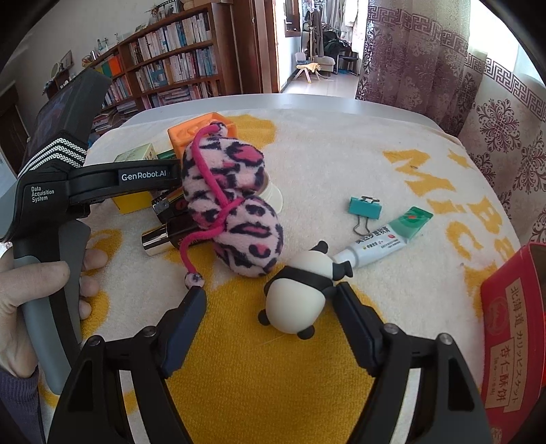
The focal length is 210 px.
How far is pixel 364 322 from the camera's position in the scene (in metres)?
0.075

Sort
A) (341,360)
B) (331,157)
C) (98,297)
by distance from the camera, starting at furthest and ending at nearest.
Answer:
(331,157)
(98,297)
(341,360)

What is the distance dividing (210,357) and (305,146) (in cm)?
21.7

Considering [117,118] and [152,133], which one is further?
[117,118]

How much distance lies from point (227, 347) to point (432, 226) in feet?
0.595

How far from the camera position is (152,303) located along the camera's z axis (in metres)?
0.119

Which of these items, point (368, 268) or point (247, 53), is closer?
point (368, 268)

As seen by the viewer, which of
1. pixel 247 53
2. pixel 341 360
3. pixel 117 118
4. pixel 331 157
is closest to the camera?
pixel 341 360

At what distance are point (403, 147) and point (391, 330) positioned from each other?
0.246 m

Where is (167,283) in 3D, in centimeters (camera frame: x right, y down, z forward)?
(-6.9, 3.4, 12.8)

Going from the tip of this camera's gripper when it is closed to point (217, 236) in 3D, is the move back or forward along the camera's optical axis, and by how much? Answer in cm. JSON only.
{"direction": "back", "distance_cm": 2.0}

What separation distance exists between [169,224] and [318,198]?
0.117 m

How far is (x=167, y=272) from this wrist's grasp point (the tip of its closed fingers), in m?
0.073

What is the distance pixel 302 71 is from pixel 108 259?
3.472 m

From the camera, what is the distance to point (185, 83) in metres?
1.053

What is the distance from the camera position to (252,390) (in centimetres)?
8.6

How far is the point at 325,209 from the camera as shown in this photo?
159 millimetres

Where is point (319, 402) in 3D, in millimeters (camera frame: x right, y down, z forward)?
(26, 87, 79)

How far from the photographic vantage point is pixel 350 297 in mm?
93

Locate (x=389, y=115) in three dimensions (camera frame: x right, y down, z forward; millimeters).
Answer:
(224, -217, 296)

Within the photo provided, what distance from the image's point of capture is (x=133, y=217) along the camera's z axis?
17.0 cm

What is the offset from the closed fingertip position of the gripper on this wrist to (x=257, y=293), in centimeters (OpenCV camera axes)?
(-0.8, 0.0, -0.8)

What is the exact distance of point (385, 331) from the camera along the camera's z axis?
2.68 inches

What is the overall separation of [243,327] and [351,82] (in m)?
3.948

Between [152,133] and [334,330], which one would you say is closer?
[334,330]

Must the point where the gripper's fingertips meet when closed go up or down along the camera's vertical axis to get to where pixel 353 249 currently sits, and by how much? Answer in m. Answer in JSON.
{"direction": "up", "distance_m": 0.027}

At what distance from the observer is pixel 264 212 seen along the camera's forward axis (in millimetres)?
110
